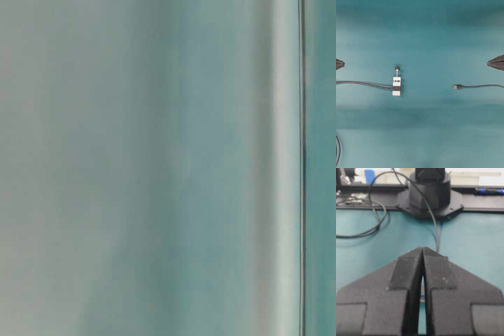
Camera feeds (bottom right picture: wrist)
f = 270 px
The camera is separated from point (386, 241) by 30 inches.
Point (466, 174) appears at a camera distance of 56 inches.
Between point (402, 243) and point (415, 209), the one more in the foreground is point (402, 243).
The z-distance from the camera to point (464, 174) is 56 inches.
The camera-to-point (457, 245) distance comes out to 29 inches.
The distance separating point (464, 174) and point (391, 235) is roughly 31 inches.
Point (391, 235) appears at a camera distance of 31 inches.
